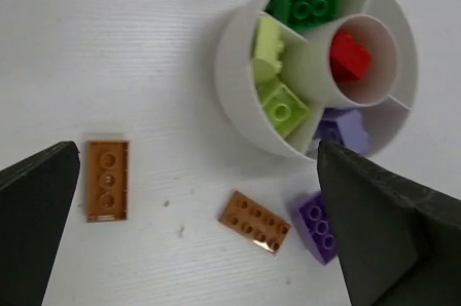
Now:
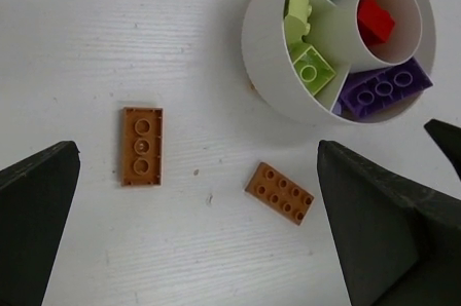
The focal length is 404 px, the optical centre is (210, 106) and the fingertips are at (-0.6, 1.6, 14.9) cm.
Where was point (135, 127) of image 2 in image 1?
[100, 161]
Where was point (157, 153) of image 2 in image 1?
[124, 187]
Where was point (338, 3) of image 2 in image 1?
[311, 38]
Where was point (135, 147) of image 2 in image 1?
[100, 181]
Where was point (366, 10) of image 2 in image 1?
[340, 46]
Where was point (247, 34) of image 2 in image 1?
[221, 61]
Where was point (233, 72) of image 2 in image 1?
[206, 98]
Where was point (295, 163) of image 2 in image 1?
[271, 192]
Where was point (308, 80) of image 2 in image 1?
[281, 119]
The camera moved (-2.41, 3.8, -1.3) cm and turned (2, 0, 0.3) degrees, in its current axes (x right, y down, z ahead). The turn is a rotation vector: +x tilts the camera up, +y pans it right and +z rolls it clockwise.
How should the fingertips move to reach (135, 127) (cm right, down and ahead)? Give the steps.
Match in image 1: (100, 161)
Lens distortion: small
Without the rotation = (100, 161) rotated by (-2, 0, -0.3) degrees = (100, 176)
Disparity in y = 176 − 127 = 49 px
Pixels from centre = 176 − 106 = 70 px
Depth = (focal length × move down − pixels from centre × move ahead) ÷ disparity = (404 × 3.8 − 70 × (-1.3)) ÷ 49 = (1535.2 − (-91)) ÷ 49 = 1626.2 ÷ 49 = 33.2 cm
Right of the camera = (x − centre x) × depth ÷ focal length = (135 − 210) × 33.2 ÷ 404 = -6.2 cm
Down from the camera = (y − centre y) × depth ÷ focal length = (127 − 106) × 33.2 ÷ 404 = 1.7 cm
From the fingertips = (right, down, depth) − fingertips = (-6.2, 1.7, 33.2) − (-0.6, 1.6, 14.9) = (-5.6, 0.1, 18.3) cm
Between the fingers? no
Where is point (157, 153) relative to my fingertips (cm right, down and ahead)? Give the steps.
Match in image 1: (124, 187)
Lens distortion: small
Without the rotation = (124, 187) rotated by (-2, 0, -0.3) degrees = (124, 202)
Disparity in y = 202 − 153 = 49 px
Pixels from centre = 202 − 106 = 96 px
Depth = (focal length × move down − pixels from centre × move ahead) ÷ disparity = (404 × 3.8 − 96 × (-1.3)) ÷ 49 = (1535.2 − (-124.8)) ÷ 49 = 1660 ÷ 49 = 33.9 cm
Right of the camera = (x − centre x) × depth ÷ focal length = (157 − 210) × 33.9 ÷ 404 = -4.4 cm
Down from the camera = (y − centre y) × depth ÷ focal length = (153 − 106) × 33.9 ÷ 404 = 3.9 cm
From the fingertips = (right, down, depth) − fingertips = (-4.4, 3.9, 33.9) − (-0.6, 1.6, 14.9) = (-3.8, 2.3, 19.0) cm
Between the fingers? no
